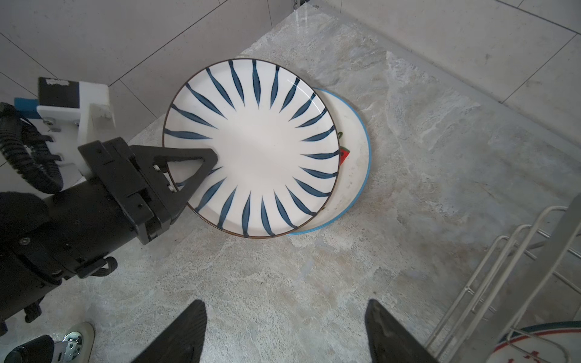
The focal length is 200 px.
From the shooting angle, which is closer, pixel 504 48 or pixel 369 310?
pixel 369 310

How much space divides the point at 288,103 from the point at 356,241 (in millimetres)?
179

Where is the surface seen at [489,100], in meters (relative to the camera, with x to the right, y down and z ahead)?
(0.286, -0.122, 0.279)

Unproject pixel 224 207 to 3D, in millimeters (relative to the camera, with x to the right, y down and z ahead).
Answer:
(-62, 12, 227)

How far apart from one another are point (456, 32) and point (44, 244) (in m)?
0.48

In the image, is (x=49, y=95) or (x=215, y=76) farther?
(x=215, y=76)

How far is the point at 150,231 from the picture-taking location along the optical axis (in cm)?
17.1

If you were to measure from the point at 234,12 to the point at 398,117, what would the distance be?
1.140 ft

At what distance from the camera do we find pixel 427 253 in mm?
224

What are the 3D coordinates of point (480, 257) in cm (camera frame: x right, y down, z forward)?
(21.3, 6.1, 21.6)

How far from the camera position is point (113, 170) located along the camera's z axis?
14.8 centimetres

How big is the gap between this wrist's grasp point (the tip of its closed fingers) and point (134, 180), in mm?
140

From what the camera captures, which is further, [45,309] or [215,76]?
[45,309]

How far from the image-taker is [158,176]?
178mm

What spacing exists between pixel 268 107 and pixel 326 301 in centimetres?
22.4

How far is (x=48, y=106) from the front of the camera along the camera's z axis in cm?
15.3

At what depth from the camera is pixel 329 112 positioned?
10.14 inches

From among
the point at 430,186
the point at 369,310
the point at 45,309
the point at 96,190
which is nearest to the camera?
the point at 369,310

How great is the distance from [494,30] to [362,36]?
16.5 centimetres

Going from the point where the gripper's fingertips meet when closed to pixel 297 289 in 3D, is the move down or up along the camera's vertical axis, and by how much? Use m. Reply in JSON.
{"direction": "down", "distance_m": 0.049}

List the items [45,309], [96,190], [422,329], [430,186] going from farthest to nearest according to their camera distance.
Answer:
[45,309]
[430,186]
[422,329]
[96,190]

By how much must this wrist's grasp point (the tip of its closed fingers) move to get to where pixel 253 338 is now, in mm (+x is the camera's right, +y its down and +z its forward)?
(-27, 94, 127)

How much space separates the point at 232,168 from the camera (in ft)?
0.81

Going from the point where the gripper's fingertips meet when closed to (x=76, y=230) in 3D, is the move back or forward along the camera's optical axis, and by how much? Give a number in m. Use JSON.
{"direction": "forward", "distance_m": 0.047}

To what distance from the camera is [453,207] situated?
0.23 m

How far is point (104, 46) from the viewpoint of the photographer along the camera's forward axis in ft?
0.99
